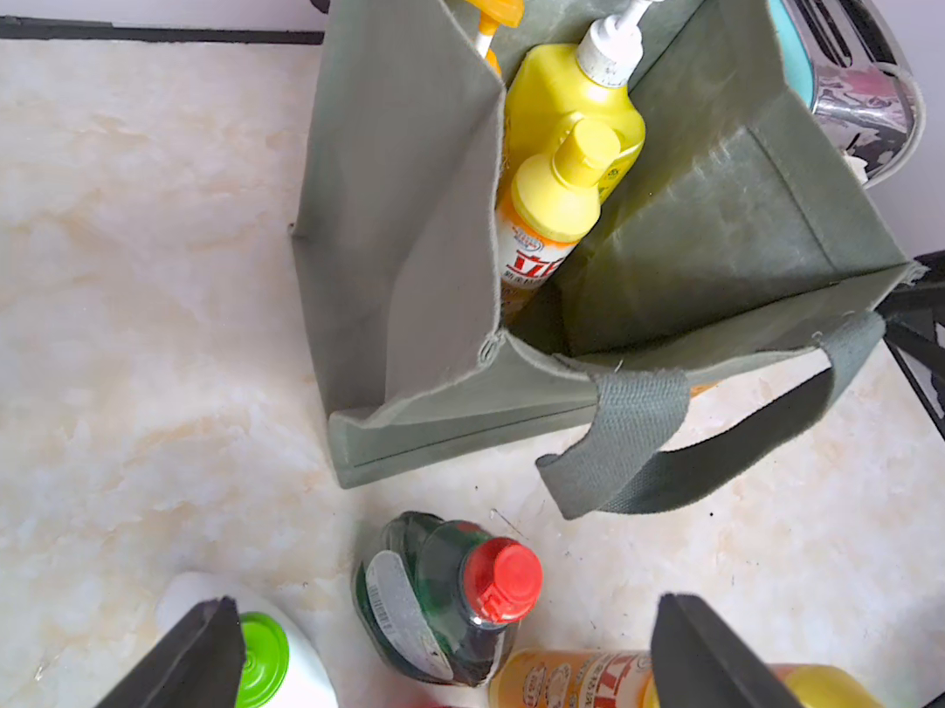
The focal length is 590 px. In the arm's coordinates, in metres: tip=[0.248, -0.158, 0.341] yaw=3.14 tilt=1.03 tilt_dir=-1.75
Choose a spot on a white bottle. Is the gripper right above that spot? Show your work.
White bottle: at (287, 697)
Where the gripper would land: (324, 662)
Error right in the image: about -0.014 m
Error up in the image: about -0.011 m
Image right, in the arm's axes = (cos(yaw), sin(yaw)) = (cos(3.14), sin(3.14)) = (-1.000, 0.002)
Image up, in the arm's axes = (-sin(yaw), cos(yaw)) = (-0.002, -1.000)
Move = error right * image right + error up * image up = -0.014 * (-1.000, 0.002) + (-0.011) * (-0.002, -1.000) = (0.014, 0.011) m
Goal = tip + move = (0.248, -0.158) + (0.014, 0.011) = (0.262, -0.147) m
Distance to move = sqrt(0.014^2 + 0.011^2) = 0.018 m
Lined up (within 0.02 m)? 0.018 < 0.02, so yes
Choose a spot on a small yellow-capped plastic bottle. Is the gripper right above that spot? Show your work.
Small yellow-capped plastic bottle: at (549, 199)
Where the gripper would land: (324, 662)
Error right in the image: about 0.097 m
Error up in the image: about 0.207 m
Image right, in the arm's axes = (cos(yaw), sin(yaw)) = (cos(3.14), sin(3.14)) = (-1.000, 0.002)
Image up, in the arm's axes = (-sin(yaw), cos(yaw)) = (-0.002, -1.000)
Move = error right * image right + error up * image up = 0.097 * (-1.000, 0.002) + 0.207 * (-0.002, -1.000) = (-0.097, -0.207) m
Goal = tip + move = (0.248, -0.158) + (-0.097, -0.207) = (0.151, -0.365) m
Distance to move = sqrt((-0.097)^2 + (-0.207)^2) = 0.229 m
Lined up (within 0.02 m)? 0.229 >= 0.02, so no
